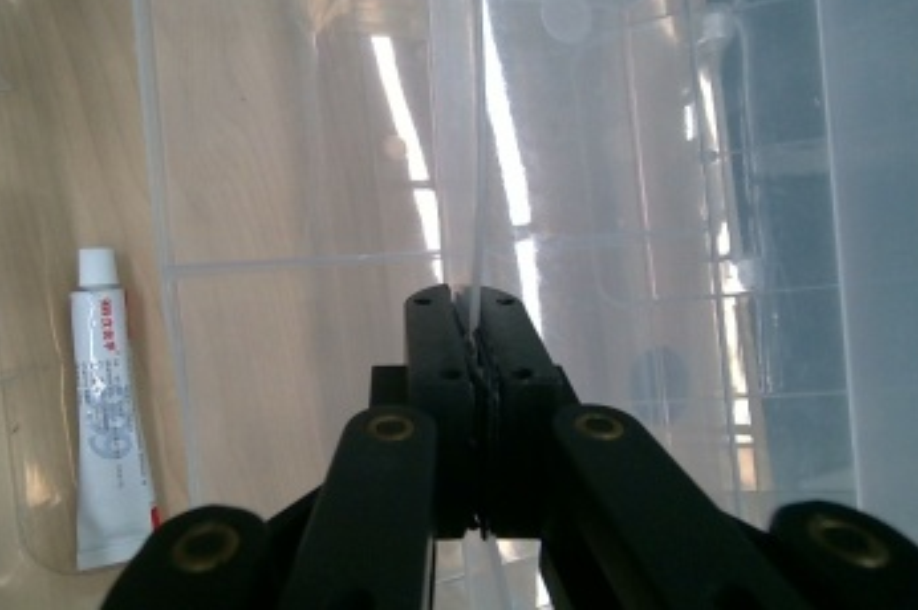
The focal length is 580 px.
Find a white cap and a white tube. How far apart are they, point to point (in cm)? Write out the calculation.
White cap: at (96, 258), depth ≈ 23.7 cm
White tube: at (115, 521), depth ≈ 24.0 cm
Gap in the image plane ≈ 11.0 cm
Depth gap = 24.0 - 23.7 = 0.3 cm
Total distance = √(gap in the image plane² + depth gap²) = √(11.0² + 0.3²) = 11.0 cm
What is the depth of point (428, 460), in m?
0.064
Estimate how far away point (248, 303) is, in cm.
27.6
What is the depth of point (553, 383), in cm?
7.7
